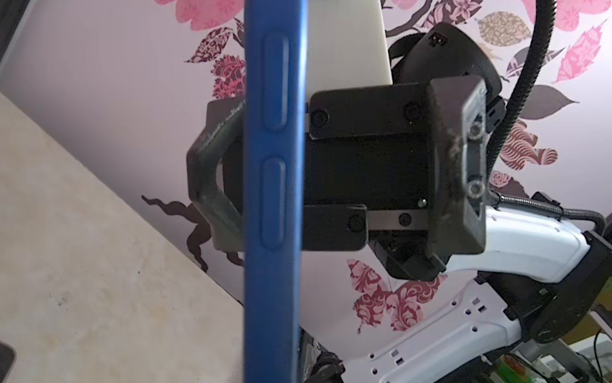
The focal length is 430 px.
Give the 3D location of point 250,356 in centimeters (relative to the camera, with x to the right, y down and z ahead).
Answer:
(-0.8, 2.1, 5.9)

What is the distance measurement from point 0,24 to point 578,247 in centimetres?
93.4

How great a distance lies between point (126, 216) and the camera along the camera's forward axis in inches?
28.32

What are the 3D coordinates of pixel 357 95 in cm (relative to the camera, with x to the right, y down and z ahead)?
(2.1, -3.9, 19.2)

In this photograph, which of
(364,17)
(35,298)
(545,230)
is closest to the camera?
(364,17)

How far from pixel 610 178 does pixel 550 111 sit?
142mm

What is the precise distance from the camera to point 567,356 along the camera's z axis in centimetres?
79.9

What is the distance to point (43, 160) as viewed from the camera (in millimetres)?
664

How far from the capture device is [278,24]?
0.054 meters

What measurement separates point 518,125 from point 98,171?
2.476 feet

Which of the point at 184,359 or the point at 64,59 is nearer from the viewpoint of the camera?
the point at 184,359

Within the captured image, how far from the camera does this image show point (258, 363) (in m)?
0.059

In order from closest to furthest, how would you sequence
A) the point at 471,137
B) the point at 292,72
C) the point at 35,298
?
the point at 292,72, the point at 471,137, the point at 35,298

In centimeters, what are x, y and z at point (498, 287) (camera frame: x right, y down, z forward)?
(20.6, 9.8, 49.8)

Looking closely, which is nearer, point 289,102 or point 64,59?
point 289,102

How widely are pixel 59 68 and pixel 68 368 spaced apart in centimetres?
56.4

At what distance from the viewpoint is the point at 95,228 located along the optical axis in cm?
63.4

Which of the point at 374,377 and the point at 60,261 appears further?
the point at 60,261

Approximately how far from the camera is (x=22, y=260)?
1.621ft

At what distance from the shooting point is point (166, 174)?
0.806 meters

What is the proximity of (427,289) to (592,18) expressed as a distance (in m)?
0.469

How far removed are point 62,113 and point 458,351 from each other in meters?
0.769

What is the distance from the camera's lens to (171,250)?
2.417 ft
